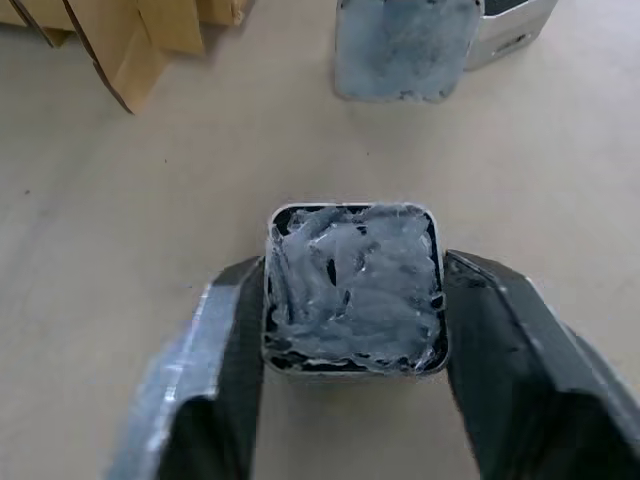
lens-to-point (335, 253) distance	10 cm.
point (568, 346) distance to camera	6 cm.
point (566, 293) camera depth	11 cm.
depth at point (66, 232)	13 cm.
